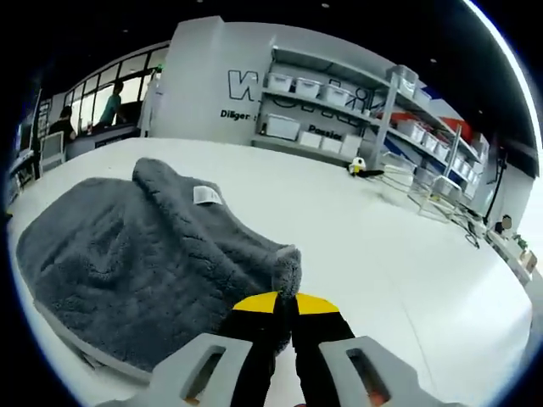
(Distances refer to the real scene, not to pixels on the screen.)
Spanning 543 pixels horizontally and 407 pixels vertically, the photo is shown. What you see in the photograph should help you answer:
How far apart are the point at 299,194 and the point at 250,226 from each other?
0.192m

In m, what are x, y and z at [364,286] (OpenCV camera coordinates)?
(0.108, 0.096, 0.199)

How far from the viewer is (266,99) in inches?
83.74

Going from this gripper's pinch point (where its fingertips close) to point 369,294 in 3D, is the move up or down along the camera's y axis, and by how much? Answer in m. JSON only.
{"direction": "down", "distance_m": 0.048}

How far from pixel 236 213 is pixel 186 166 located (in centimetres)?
28.4

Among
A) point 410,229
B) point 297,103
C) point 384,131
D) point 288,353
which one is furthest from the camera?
point 297,103

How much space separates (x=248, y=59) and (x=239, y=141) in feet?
4.168

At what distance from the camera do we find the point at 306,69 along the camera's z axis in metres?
1.902

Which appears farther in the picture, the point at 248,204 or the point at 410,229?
the point at 410,229

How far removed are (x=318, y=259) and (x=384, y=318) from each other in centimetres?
11.8

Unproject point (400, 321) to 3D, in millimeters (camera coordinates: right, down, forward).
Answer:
(142, 131, 148)

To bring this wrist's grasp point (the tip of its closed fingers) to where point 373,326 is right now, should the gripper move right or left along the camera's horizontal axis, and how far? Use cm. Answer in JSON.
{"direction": "right", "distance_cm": 8.8}

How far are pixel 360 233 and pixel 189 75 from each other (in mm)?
2863

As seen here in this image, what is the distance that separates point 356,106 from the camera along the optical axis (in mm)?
2158

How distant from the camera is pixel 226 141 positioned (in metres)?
2.395

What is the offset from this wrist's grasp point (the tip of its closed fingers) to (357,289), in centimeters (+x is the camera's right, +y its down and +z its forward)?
(8.3, 4.1, 6.4)

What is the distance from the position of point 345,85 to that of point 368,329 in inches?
111.39

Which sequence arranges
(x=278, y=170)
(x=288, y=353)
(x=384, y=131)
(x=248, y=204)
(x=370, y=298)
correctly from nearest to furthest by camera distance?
(x=288, y=353)
(x=370, y=298)
(x=248, y=204)
(x=278, y=170)
(x=384, y=131)

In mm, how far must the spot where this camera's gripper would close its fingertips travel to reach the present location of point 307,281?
72

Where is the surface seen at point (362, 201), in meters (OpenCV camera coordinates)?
(0.242, -0.029, 0.491)

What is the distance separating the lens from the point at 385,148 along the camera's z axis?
7.970 ft

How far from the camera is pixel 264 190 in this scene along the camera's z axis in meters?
0.403

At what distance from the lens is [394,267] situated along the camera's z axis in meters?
0.241

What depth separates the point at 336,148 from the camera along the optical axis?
79.10 inches

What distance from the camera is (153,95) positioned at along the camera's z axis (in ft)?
5.288

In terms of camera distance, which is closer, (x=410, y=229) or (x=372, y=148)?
(x=410, y=229)

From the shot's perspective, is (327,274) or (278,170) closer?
(327,274)
